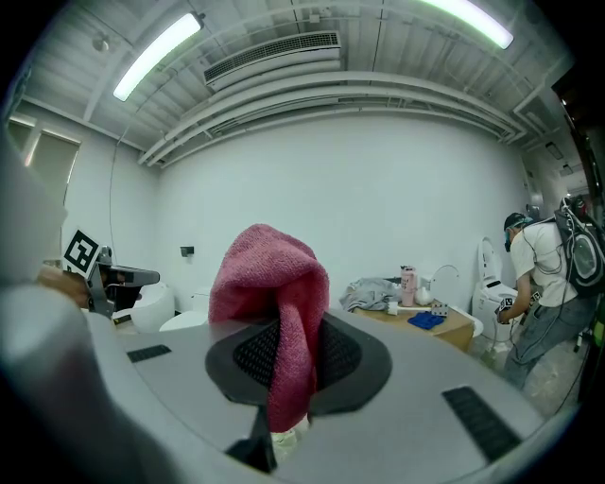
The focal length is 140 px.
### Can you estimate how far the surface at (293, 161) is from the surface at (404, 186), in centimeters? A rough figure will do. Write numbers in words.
One hundred twelve centimetres.

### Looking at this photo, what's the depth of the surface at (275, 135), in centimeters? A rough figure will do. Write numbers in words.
One hundred forty centimetres.

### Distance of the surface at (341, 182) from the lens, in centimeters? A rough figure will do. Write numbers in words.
One hundred twenty-seven centimetres.

